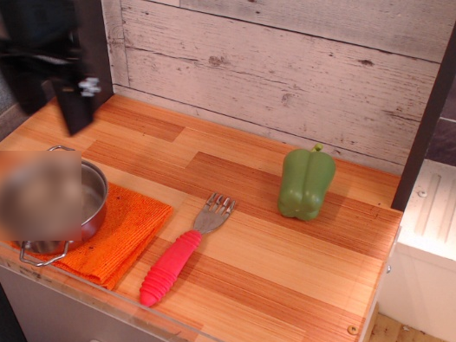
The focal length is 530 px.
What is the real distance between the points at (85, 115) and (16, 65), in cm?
6.5
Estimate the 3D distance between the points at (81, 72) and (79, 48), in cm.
1.5
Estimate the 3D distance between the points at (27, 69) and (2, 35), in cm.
2.9
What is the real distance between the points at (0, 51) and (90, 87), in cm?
8.7
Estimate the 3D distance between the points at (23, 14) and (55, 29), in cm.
2.8
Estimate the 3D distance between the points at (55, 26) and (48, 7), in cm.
1.4
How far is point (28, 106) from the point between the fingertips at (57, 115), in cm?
2.8
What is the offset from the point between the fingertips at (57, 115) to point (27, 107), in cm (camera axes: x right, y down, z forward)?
-2.6, -0.8, 0.8
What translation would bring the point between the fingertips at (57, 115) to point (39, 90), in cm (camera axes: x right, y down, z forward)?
-1.7, -2.2, 1.0
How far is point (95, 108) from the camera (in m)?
0.39
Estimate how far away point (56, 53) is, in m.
0.35
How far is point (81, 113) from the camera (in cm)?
38.7
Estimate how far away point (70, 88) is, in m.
0.36
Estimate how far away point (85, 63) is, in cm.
36.5
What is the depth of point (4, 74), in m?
0.40
